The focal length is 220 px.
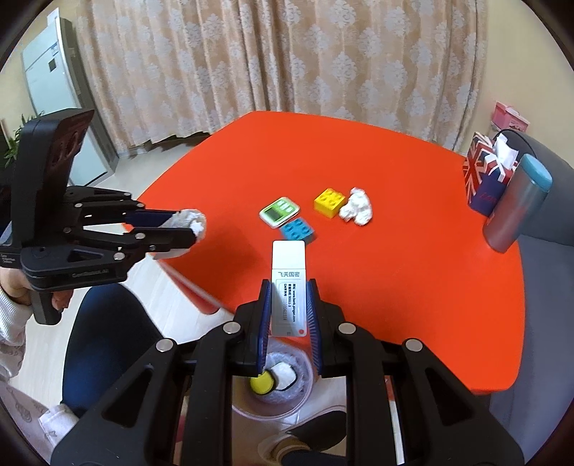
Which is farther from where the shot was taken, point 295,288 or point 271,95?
point 271,95

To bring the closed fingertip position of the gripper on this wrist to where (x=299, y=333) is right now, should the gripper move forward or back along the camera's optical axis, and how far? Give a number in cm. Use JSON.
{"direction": "back", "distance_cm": 1.9}

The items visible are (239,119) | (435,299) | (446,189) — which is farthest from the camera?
(239,119)

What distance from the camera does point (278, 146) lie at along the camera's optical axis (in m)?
0.453

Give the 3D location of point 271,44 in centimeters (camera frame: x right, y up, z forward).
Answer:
(-7.9, 94.2, 80.9)

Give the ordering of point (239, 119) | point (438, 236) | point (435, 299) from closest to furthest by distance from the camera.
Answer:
point (435, 299)
point (438, 236)
point (239, 119)

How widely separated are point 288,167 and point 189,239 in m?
0.278

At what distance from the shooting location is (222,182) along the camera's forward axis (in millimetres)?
387

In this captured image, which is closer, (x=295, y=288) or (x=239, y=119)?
(x=295, y=288)

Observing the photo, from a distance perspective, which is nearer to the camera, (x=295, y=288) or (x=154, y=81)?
(x=295, y=288)

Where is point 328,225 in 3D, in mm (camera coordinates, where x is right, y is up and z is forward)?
(57, 9, 302)

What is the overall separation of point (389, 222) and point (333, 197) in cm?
9.0

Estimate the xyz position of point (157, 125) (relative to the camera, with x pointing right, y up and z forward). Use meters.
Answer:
(-0.978, 0.799, 1.312)

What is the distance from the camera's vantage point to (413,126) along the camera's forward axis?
1026 mm

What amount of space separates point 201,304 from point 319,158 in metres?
0.565

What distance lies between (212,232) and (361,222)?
0.697ft

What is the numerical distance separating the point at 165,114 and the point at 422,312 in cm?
173.5

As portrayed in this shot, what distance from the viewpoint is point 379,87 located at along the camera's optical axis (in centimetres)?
92.1

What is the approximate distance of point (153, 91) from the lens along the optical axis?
108.3 centimetres

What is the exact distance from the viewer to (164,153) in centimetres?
156.5

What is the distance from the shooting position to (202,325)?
0.687 m

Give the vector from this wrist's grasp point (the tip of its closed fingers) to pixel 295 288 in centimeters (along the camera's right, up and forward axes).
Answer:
(0.3, 0.5, -0.9)

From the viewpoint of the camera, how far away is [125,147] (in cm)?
145.8

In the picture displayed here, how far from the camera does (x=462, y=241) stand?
0.850ft

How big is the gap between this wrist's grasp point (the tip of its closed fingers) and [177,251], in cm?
10.0

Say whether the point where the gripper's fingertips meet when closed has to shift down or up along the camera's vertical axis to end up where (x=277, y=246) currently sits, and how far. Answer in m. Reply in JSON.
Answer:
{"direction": "up", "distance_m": 0.028}

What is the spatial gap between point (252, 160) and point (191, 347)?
0.404 meters
